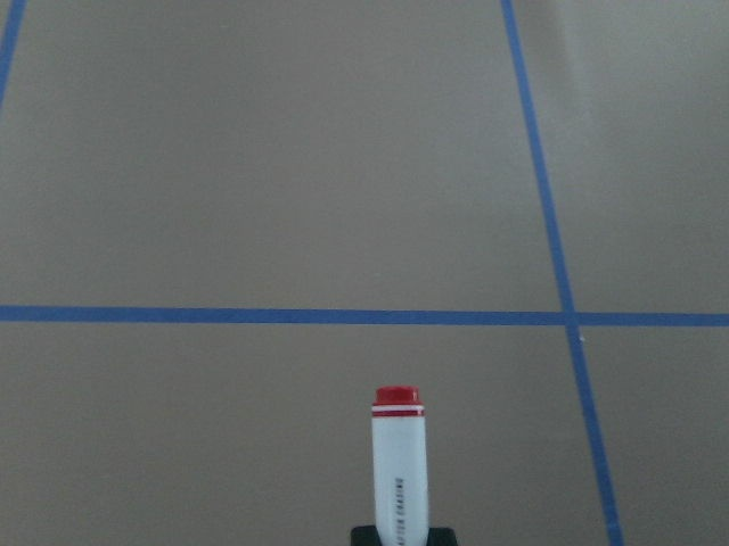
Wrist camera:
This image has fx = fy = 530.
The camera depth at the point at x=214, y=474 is 31.0 centimeters.
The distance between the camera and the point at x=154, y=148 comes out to 37.7 centimeters.
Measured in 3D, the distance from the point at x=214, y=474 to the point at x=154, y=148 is 22.7 centimeters.
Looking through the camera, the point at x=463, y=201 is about 40.0 centimeters away.
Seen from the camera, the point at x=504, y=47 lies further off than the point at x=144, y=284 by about 11.8 centimeters.
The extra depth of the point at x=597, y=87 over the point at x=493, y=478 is 12.5 centimeters.
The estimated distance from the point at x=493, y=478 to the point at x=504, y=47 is 35.3 centimeters.
